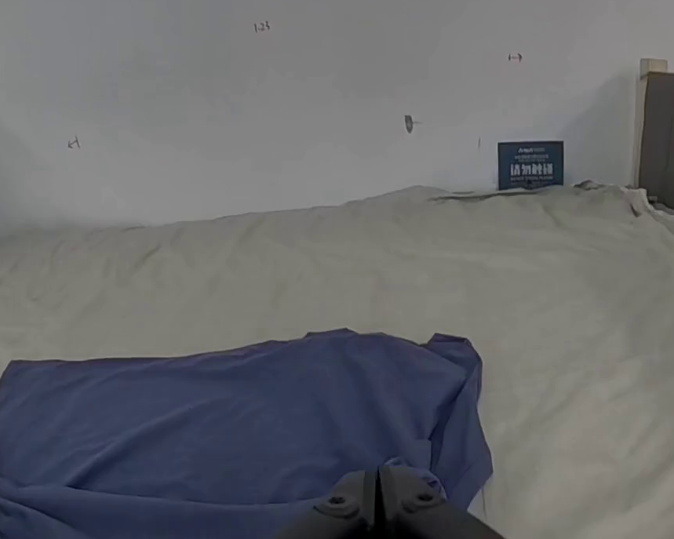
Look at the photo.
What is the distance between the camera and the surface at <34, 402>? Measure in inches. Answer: 19.1 in
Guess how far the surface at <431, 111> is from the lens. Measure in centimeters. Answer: 103.8 cm
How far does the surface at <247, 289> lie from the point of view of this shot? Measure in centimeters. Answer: 70.7 cm
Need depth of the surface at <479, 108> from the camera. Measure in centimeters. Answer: 101.8 cm
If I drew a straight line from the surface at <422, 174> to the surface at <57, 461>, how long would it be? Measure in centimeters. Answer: 98.9 cm
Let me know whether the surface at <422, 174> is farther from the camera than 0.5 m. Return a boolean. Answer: True
